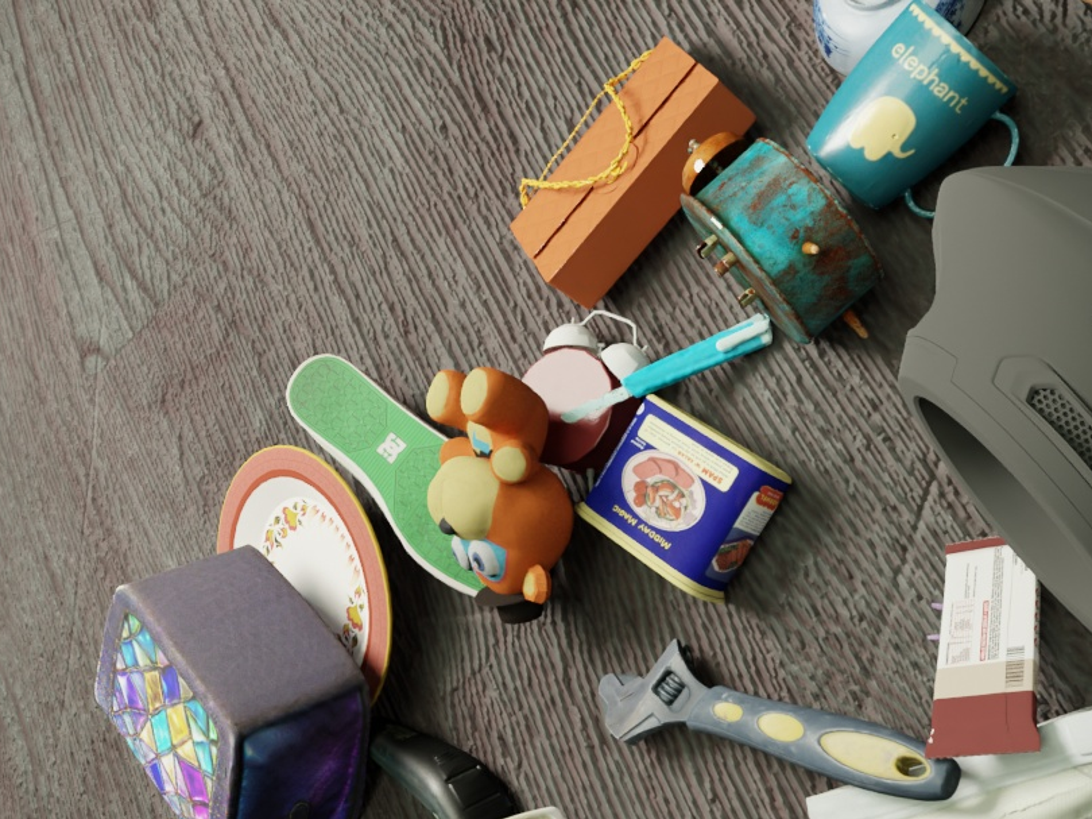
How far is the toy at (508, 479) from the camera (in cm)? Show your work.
Opposite edges: (464, 373), (530, 621)
Physical size across the line of sight ≈ 17.2 cm
Size in the image = √((530 - 464)² + (621 - 373)²) = 257 px
Focal length ≈ 1240 px
Depth = focal length · physical size / size in the image = 1240 · 17.2 / 257 = 83.0 cm
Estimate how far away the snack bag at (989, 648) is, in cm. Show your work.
Opposite edges: (982, 539), (982, 755)
Physical size across the line of sight ≈ 11.5 cm
Size in the image = 755 - 539 = 216 px
Depth = focal length · physical size / size in the image = 1240 · 11.5 / 216 = 66.0 cm
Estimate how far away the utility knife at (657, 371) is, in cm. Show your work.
Opposite edges: (563, 421), (772, 323)
Physical size across the line of sight ≈ 15.3 cm
Size in the image = √((772 - 563)² + (421 - 323)²) = 231 px
Depth = focal length · physical size / size in the image = 1240 · 15.3 / 231 = 82.1 cm
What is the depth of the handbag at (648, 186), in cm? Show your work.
Opposite edges: (715, 75), (543, 281)
Physical size across the line of sight ≈ 18.8 cm
Size in the image = √((715 - 543)² + (281 - 75)²) = 268 px
Depth = focal length · physical size / size in the image = 1240 · 18.8 / 268 = 87.0 cm
